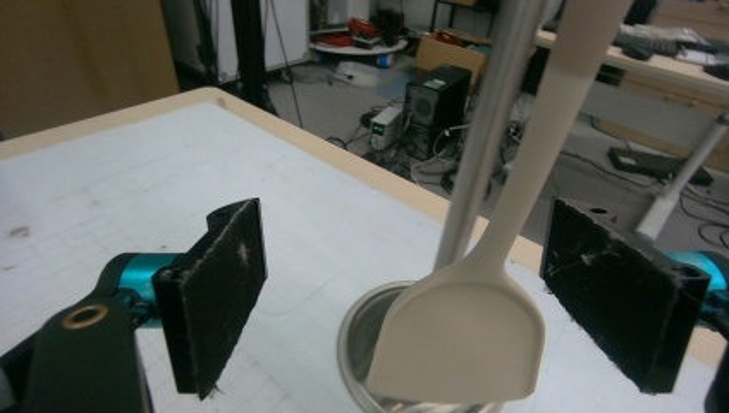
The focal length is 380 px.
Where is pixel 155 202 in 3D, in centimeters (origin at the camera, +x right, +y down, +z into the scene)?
(-25.4, -0.5, 45.3)

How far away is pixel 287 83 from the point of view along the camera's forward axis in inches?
97.74

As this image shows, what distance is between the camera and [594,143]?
6.870 feet

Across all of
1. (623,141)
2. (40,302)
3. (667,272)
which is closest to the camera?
(667,272)

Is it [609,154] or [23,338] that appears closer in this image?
[23,338]

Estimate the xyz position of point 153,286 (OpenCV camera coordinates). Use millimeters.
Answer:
(-36, 14, 63)

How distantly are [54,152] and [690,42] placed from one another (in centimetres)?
179.1

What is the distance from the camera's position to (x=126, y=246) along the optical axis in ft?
1.290

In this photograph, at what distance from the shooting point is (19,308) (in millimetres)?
327

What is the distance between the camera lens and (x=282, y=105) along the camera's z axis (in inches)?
86.85

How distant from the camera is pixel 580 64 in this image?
110 mm

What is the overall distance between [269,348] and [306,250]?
120 mm

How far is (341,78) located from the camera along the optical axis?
2634 millimetres

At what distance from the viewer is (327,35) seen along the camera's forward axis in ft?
9.069

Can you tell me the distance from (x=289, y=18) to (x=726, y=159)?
2.464 meters

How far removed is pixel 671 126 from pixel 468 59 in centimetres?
125.0

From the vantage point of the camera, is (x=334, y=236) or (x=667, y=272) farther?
(x=334, y=236)
